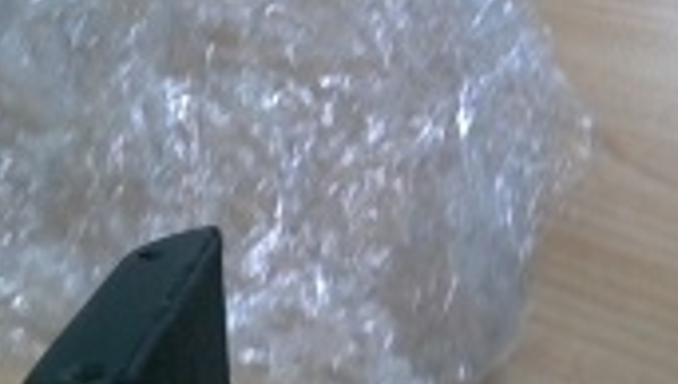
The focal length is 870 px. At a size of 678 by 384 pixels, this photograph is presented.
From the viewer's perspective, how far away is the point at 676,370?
127 millimetres

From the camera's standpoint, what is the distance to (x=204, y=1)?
0.155m

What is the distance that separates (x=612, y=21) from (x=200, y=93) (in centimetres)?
8.7

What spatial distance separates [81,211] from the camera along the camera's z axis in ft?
0.439

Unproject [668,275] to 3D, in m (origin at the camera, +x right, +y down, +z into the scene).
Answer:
(0.054, 0.014, 0.137)

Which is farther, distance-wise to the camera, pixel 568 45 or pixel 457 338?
pixel 568 45

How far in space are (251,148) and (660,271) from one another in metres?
0.069

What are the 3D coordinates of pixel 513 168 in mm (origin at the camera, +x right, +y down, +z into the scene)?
(27, -4, 130)

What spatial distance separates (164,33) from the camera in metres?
0.148

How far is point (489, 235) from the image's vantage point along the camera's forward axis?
12.5 centimetres

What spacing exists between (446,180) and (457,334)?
0.024 m

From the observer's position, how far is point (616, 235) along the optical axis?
0.143 meters

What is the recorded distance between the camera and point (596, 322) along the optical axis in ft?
0.435

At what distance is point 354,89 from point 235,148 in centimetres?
2.2

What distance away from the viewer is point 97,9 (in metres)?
0.148

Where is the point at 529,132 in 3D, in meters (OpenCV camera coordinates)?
(0.030, -0.009, 0.134)

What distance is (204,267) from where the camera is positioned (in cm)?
8.9

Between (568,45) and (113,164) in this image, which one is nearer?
(113,164)

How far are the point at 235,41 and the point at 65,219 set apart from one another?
4.2 centimetres
